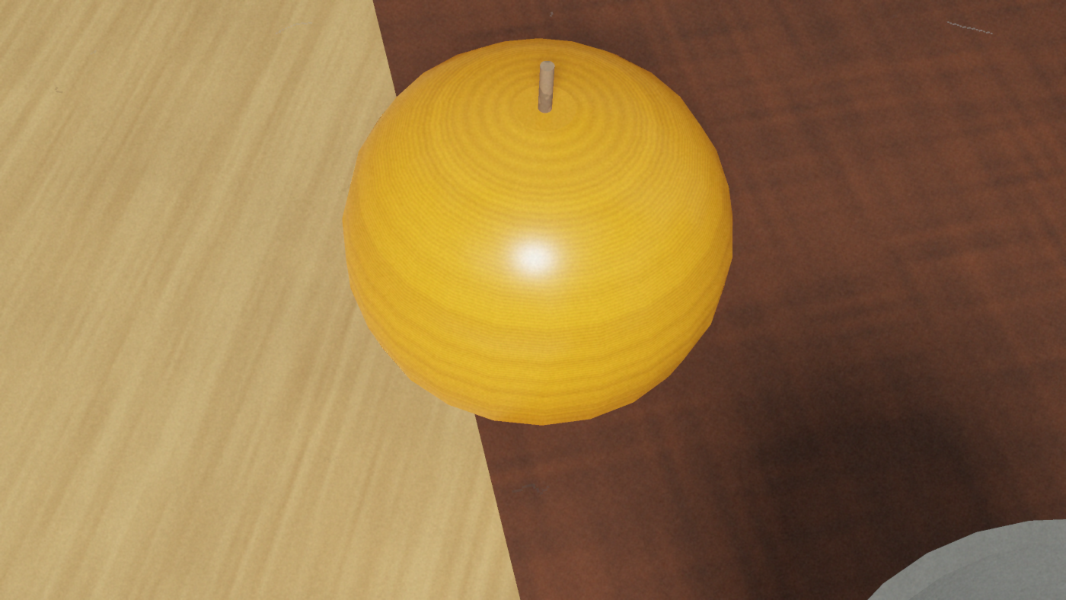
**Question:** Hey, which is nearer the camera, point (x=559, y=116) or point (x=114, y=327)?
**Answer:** Point (x=559, y=116)

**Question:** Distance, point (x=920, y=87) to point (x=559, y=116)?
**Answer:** 0.148 m

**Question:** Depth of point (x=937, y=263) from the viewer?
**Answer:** 0.288 m

